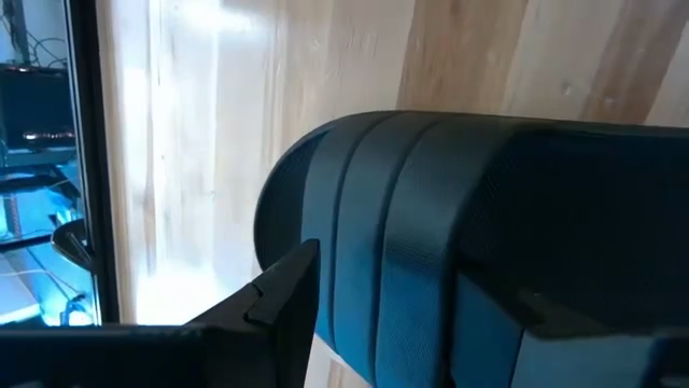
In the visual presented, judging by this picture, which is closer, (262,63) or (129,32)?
(262,63)

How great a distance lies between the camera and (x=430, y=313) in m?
0.093

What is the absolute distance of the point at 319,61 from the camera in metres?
0.181

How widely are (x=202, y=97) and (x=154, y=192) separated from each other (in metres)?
0.110

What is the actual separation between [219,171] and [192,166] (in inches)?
1.30

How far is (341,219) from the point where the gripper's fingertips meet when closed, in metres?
0.019

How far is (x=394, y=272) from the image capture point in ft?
0.336

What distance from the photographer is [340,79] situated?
0.175m

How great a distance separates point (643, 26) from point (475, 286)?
0.104 m

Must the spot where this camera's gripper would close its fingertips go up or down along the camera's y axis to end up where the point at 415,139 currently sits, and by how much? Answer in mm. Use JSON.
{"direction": "up", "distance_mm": 37}

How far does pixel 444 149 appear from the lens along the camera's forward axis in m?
0.100

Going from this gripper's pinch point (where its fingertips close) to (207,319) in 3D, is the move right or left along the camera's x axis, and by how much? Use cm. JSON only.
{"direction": "left", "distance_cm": 3.4}

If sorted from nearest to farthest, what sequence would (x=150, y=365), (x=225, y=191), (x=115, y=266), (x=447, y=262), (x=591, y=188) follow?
(x=150, y=365), (x=447, y=262), (x=591, y=188), (x=225, y=191), (x=115, y=266)

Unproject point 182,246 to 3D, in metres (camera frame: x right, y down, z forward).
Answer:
(-0.137, 0.041, 0.288)

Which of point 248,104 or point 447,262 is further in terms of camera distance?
point 248,104

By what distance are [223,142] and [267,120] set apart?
0.153ft

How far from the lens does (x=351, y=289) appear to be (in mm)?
114

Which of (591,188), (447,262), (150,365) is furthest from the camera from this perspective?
(591,188)

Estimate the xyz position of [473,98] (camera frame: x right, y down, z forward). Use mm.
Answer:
(51, -40, 141)

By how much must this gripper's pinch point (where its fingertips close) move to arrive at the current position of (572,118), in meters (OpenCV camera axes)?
(0.069, -0.047, 0.013)

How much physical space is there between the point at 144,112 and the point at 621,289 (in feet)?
1.091

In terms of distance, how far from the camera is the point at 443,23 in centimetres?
14.3

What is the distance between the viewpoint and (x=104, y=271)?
37.9 cm

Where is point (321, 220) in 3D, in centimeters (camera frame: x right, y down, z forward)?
(-1.0, 0.9, 12.8)

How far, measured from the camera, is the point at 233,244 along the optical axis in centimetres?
24.7

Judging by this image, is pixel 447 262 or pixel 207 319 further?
pixel 447 262

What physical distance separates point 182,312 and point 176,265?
0.042 meters
